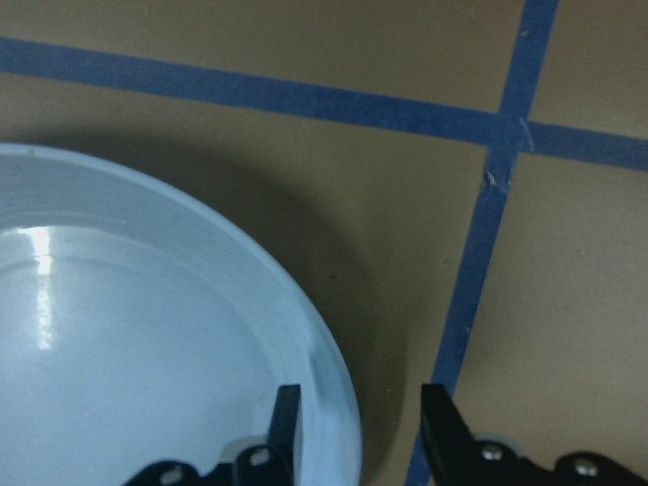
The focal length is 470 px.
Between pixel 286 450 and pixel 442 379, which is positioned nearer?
pixel 286 450

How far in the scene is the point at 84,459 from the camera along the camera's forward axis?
0.178 metres

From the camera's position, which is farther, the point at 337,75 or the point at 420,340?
the point at 420,340

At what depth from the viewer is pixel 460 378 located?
175mm

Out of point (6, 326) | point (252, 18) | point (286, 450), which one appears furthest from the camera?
point (6, 326)

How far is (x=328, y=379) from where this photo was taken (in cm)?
15.7

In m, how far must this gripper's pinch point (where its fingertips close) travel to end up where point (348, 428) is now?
0.007

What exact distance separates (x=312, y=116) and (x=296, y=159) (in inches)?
0.56

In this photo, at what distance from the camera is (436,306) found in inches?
6.55

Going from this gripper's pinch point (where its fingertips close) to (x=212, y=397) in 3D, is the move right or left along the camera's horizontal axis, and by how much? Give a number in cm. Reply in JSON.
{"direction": "left", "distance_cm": 5.3}

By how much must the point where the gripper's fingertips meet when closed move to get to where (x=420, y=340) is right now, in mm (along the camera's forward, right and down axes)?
(10, 22, -22)

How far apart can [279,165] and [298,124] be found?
0.014 m

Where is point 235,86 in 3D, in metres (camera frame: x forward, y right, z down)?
(0.144, -0.028, -0.048)

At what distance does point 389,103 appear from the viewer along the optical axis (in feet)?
0.478

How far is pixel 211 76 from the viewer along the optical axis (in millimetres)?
143

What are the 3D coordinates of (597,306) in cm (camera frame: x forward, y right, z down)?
(16.7, 9.7, 2.3)

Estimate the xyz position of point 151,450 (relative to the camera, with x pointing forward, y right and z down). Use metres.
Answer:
(0.177, -0.066, 0.078)

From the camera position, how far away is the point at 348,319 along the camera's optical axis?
167mm

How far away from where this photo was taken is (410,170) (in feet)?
0.498

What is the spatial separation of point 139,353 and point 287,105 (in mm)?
100

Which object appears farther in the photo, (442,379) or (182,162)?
(442,379)

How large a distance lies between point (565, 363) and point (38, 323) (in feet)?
0.618

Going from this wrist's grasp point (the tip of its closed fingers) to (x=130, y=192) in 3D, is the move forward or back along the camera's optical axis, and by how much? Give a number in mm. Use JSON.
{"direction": "back", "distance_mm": 22}

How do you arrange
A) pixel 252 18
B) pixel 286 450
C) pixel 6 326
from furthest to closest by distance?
1. pixel 6 326
2. pixel 252 18
3. pixel 286 450

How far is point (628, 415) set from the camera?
0.181 meters

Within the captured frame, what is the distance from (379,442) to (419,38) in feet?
0.477

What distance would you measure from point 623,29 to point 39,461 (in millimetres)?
250
